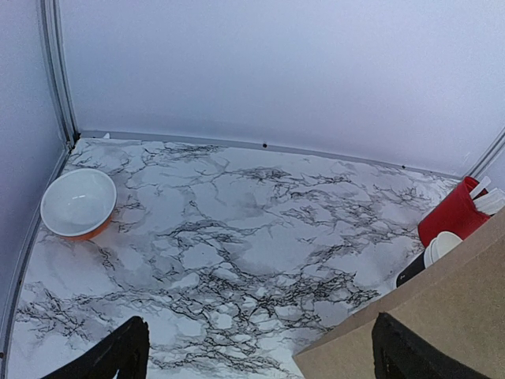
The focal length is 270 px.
fingertip-to-bowl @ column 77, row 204 distance:
15 inches
